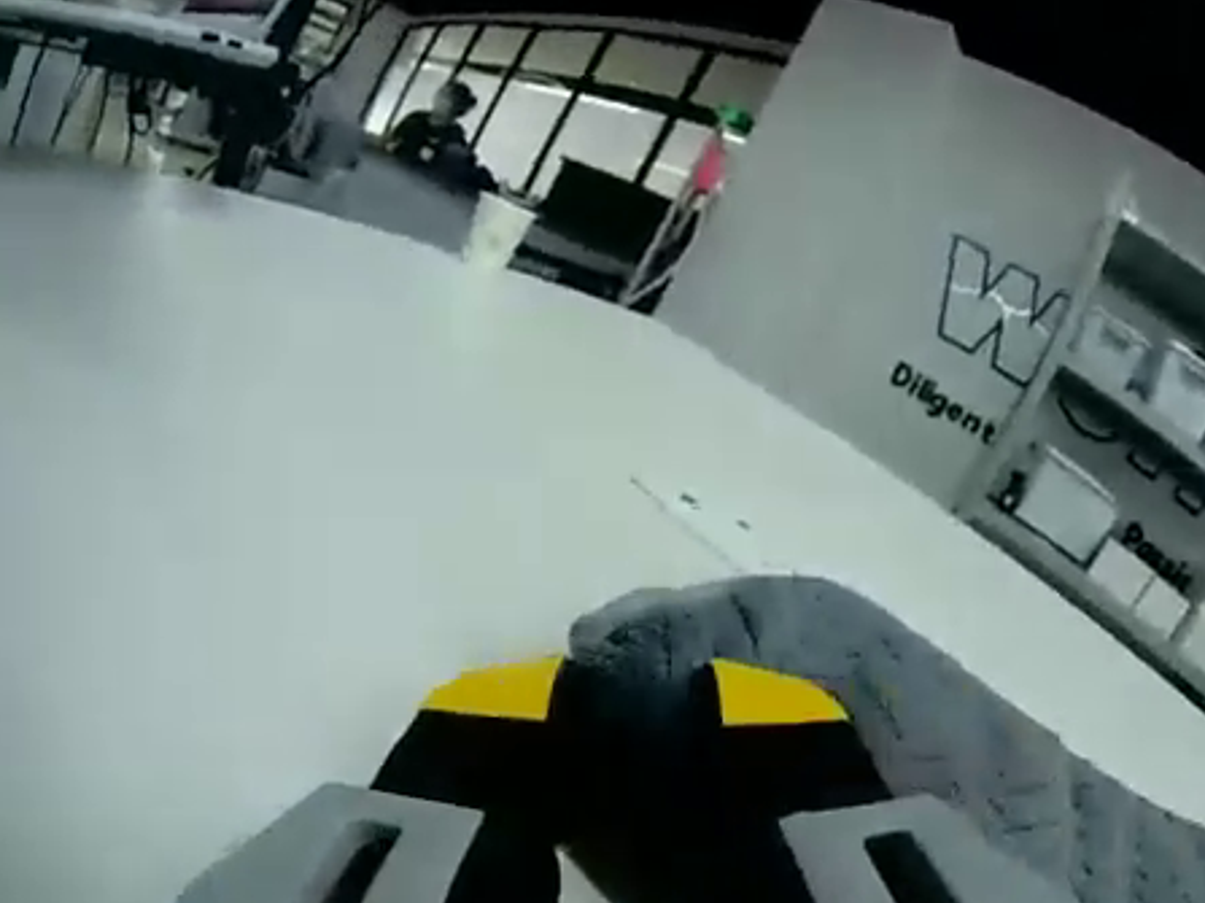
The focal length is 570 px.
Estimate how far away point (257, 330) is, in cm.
22.9
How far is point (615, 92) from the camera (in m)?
3.92
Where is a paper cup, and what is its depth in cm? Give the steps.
Location: (497, 227)
Edge pixels: (487, 266), (507, 201)
Size in the image = sqrt((507 - 487)^2 + (266 - 201)^2) = 68 px
Actual size: about 7.5 cm
Depth = focal length * actual size / size in the image = 570 * 7.5 / 68 = 62.9 cm
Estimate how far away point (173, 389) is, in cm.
15.6
